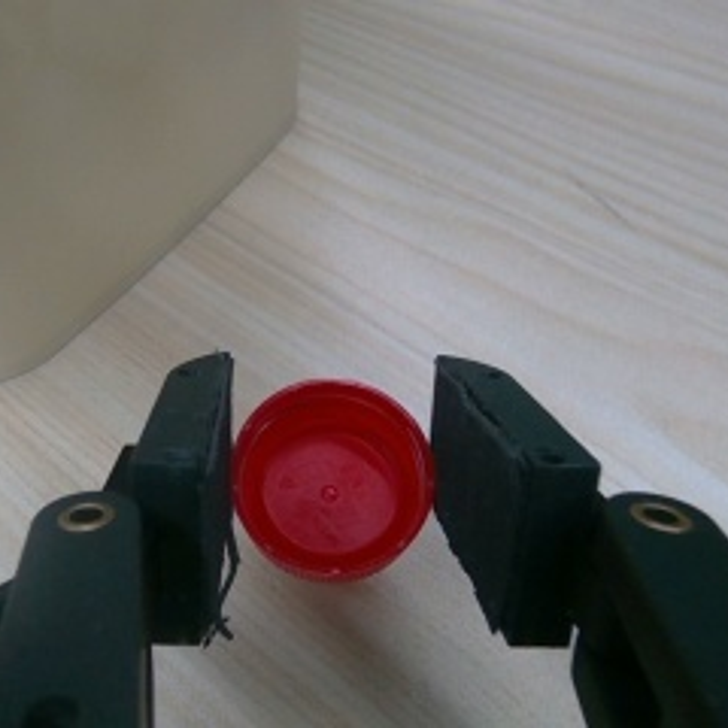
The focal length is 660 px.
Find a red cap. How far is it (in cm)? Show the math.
Pixel: (332, 462)
Edges: (333, 380), (333, 577)
Size in the image = 577 − 380 = 197 px
True size ≈ 2.8 cm
Distance = focal length × true size / size in the image = 660 × 2.8 / 197 = 9.4 cm
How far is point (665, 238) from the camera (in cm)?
17.2
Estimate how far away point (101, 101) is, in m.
0.125
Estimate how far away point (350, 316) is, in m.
0.162
